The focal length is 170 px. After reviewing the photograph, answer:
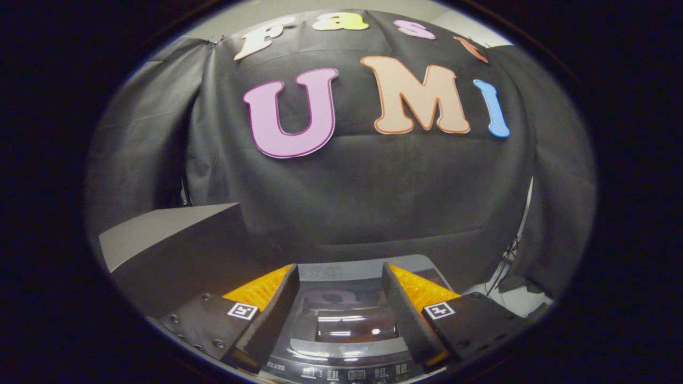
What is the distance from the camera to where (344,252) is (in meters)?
0.505

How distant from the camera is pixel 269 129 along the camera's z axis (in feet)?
1.356

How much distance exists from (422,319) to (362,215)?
410 millimetres

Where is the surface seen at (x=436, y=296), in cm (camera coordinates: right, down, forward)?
(5.8, 7.1, 8.3)

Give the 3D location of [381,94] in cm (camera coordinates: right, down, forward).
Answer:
(9.4, -31.3, 37.0)

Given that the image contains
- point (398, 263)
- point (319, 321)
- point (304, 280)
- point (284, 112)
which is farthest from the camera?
point (284, 112)

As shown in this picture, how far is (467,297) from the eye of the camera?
6.5 centimetres

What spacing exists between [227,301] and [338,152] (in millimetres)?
416

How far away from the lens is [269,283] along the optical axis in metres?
0.106

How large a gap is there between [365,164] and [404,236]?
26.6cm

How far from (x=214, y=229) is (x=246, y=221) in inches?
13.47

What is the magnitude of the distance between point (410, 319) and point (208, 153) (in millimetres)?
654

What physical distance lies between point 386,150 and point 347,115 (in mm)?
144

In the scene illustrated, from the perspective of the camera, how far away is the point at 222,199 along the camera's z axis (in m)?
0.493

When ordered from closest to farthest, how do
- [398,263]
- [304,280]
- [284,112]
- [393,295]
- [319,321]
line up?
[393,295] < [319,321] < [304,280] < [398,263] < [284,112]

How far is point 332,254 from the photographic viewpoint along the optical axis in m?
0.509

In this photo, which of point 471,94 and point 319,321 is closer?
point 319,321

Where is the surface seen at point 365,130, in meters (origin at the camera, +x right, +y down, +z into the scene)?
(0.052, -0.196, 0.406)

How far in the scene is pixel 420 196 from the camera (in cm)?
45.4

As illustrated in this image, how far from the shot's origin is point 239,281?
0.224m

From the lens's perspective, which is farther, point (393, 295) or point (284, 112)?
point (284, 112)

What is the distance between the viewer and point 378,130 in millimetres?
405

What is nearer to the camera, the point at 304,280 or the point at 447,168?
the point at 304,280
